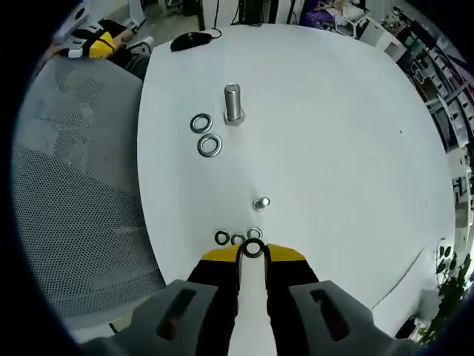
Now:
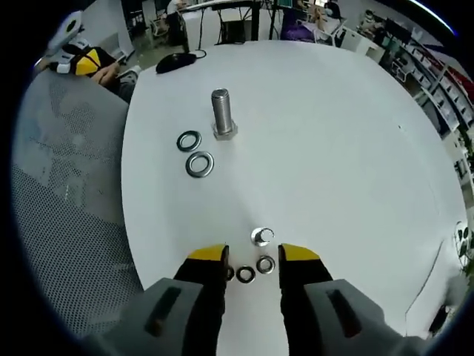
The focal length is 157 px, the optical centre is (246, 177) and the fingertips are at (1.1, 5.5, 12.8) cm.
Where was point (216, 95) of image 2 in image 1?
[229, 90]
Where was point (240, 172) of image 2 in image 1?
[244, 156]
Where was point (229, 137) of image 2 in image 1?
[237, 124]
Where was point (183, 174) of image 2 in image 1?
[194, 153]
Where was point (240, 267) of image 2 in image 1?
[234, 234]
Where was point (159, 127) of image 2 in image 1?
[173, 107]
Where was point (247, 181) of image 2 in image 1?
[250, 164]
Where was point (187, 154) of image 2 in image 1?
[198, 135]
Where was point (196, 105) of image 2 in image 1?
[208, 88]
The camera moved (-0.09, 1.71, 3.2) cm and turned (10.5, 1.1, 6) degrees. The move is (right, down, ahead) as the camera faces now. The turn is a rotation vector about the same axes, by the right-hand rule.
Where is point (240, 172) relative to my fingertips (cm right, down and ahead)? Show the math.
Same point in image 1: (244, 156)
Lens distortion: small
With the camera's turn undone = (244, 156) rotated by (-10.5, -1.1, -6) degrees = (240, 185)
Shift in y = 185 - 172 = 13 px
Pixels from centre = 185 - 177 = 8 px
Depth = (focal length * move down - pixels from centre * move ahead) / shift = (157 * 1.71 - 8 * 3.2) / 13 = (268.47 - 25.6) / 13 = 242.87 / 13 = 18.7 cm
Right of the camera = (x - centre x) * depth / focal length = (240 - 246) * 18.7 / 157 = -0.7 cm
Down from the camera = (y - centre y) * depth / focal length = (172 - 177) * 18.7 / 157 = -0.6 cm
From the fingertips = (right, down, depth) - fingertips = (-0.7, -0.6, 18.7) - (1.1, 5.5, 12.8) = (-1.8, -6.1, 5.9) cm
Between the fingers? no
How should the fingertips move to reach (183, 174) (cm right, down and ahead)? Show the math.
Same point in image 1: (194, 153)
Lens distortion: too large to triangulate
Estimated depth ~ 18.6 cm
Right of the camera ~ -8.0 cm
Down from the camera ~ -0.4 cm
From the fingertips = (right, down, depth) - fingertips = (-8.0, -0.4, 18.6) - (1.1, 5.5, 12.8) = (-9.1, -5.9, 5.8) cm
Between the fingers? no
